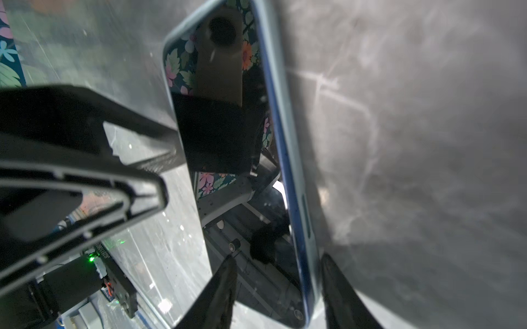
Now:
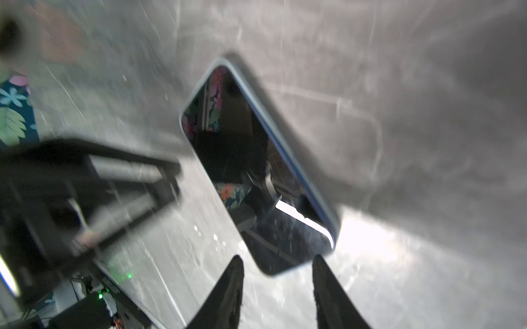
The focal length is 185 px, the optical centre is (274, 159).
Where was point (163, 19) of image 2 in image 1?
out of view
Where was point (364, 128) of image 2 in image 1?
[353, 123]
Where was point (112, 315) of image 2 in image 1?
[102, 277]
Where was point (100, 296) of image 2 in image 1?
[91, 259]
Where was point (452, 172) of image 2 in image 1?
[483, 209]
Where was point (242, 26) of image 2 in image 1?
out of view
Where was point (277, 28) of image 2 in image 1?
out of view
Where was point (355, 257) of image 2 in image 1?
hidden
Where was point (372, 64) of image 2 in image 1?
[376, 16]
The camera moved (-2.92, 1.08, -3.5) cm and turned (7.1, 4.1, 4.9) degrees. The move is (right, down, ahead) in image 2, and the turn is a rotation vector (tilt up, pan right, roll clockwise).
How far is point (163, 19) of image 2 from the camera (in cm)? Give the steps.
In image 1: out of view, so can't triangulate
Estimated depth: about 16.5 cm
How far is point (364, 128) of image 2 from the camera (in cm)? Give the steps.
In image 1: (353, 123)
Lens distortion: small
With the camera's turn undone = (353, 123) rotated by (-7.1, -4.1, -4.9) degrees = (334, 141)
Disparity in x = 334 - 364 = -30 px
Pixels from centre = 334 - 274 = 60 px
Depth = (focal length * move right - pixels from centre * move ahead) / disparity = (185 * (-2.92) - 60 * (-3.5)) / (-30) = (-540.2 - (-210)) / (-30) = -330.2 / (-30) = 11.0 cm
